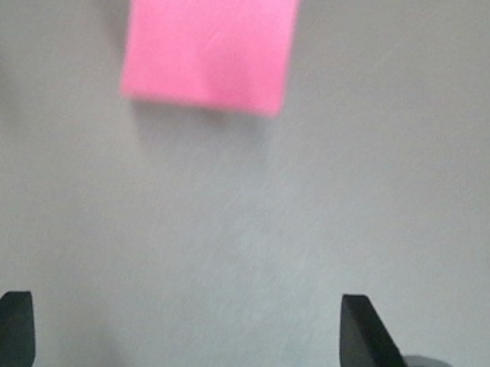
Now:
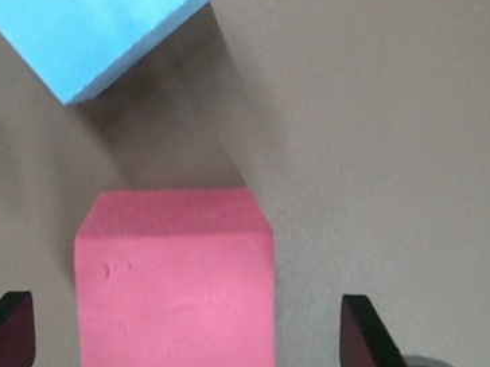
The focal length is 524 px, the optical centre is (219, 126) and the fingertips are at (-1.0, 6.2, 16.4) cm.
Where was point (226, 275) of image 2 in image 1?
out of view
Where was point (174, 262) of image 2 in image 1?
out of view
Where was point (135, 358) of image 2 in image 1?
[175, 36]
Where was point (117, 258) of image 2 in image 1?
out of view
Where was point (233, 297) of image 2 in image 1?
[265, 1]
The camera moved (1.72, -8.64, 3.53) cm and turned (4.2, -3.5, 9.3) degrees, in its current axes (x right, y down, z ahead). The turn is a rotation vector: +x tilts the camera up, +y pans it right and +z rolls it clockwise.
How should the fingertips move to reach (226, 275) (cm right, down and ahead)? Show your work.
In image 1: out of view, so can't triangulate
Depth by eye ≈ 15.7 cm
Right of the camera = (x - centre x) · depth / focal length = (226 - 219) · 15.7 / 524 = 0.2 cm
Down from the camera = (y - centre y) · depth / focal length = (275 - 126) · 15.7 / 524 = 4.5 cm
Offset = (right, down, depth) - fingertips = (0.2, 4.5, 15.7) - (-1.0, 6.2, 16.4) = (1.2, -1.7, -0.7) cm
If I closed now, would that point be between the fingertips? maybe
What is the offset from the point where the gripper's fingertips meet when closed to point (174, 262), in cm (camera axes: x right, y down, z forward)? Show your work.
In image 1: out of view, so can't triangulate
Depth by eye ≈ 15.5 cm
Right of the camera = (x - centre x) · depth / focal length = (174 - 219) · 15.5 / 524 = -1.3 cm
Down from the camera = (y - centre y) · depth / focal length = (262 - 126) · 15.5 / 524 = 4.0 cm
Offset = (right, down, depth) - fingertips = (-1.3, 4.0, 15.5) - (-1.0, 6.2, 16.4) = (-0.3, -2.2, -0.9) cm
If I closed now, would that point be between the fingertips? no
